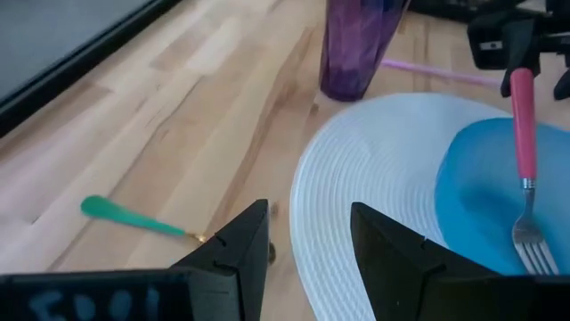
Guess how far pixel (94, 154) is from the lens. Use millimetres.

277 millimetres

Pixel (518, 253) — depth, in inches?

9.7 inches

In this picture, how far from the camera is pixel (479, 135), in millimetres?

253 millimetres

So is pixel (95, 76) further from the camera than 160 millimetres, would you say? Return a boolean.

true

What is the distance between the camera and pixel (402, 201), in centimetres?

27.3 centimetres

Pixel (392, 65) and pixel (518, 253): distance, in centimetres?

27.9 centimetres

